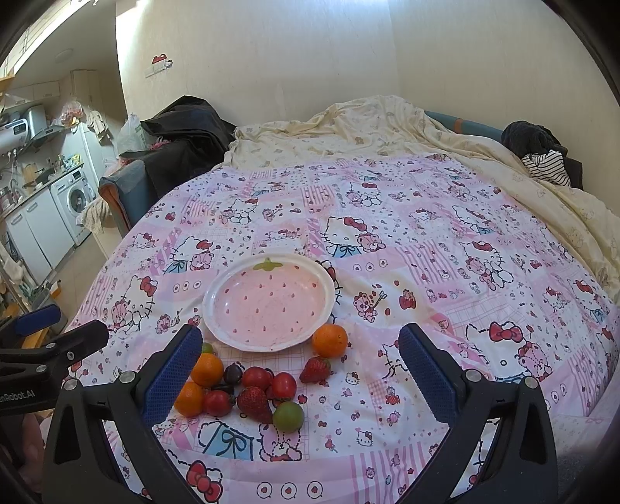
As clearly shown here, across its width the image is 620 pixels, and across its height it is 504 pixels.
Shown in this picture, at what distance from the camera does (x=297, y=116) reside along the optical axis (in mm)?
1423

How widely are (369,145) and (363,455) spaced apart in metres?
1.20

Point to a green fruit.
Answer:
(208, 347)

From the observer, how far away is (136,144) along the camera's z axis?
0.90 m

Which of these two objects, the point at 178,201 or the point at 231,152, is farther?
the point at 231,152

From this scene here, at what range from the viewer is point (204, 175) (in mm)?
734

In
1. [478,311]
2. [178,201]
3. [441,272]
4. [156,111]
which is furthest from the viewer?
[156,111]

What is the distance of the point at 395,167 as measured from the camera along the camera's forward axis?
75.8 centimetres

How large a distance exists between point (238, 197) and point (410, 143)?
34.51 inches

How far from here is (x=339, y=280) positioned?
1.202 feet

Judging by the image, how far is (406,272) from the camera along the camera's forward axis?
345mm

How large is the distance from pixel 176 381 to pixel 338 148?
3.797 ft

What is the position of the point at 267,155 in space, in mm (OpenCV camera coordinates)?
(-158, -500, 1087)

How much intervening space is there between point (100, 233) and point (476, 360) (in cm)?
109.3

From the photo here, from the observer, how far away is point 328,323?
31.1 cm

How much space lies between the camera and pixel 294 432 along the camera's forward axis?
19.3 centimetres

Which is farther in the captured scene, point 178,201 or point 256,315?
point 178,201

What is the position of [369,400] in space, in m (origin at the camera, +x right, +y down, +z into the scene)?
(0.073, 0.152, 0.214)
